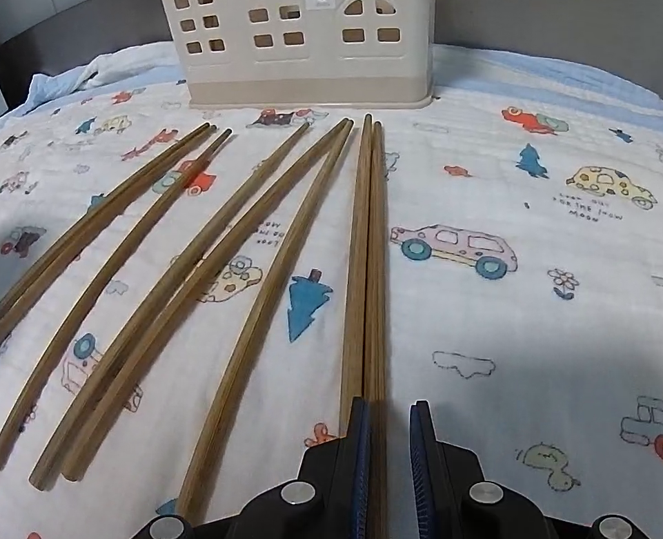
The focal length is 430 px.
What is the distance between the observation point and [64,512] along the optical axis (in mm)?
116

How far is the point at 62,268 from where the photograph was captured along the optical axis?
0.209 metres

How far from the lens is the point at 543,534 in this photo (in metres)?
0.057

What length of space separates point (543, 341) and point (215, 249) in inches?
5.61

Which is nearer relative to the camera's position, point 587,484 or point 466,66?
point 587,484

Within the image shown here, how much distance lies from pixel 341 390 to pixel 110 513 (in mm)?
96

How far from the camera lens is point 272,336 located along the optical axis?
15.7 centimetres

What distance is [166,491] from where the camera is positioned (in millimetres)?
121

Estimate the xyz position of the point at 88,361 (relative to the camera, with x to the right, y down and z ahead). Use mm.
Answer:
(-109, 37, 163)

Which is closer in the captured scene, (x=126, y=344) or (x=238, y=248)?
(x=126, y=344)

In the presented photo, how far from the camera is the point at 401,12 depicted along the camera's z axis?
22.3 centimetres

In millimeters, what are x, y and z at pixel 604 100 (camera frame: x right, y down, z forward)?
(215, -144, 273)

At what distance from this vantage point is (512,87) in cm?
28.7

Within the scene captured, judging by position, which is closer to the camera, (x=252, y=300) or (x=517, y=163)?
(x=252, y=300)

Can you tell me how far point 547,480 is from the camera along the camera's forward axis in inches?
4.21

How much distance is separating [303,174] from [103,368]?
13.9 cm

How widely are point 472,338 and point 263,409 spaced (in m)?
0.079

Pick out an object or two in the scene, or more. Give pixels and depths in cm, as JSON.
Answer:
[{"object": "cream utensil holder", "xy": [303, 10], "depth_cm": 23.3}]
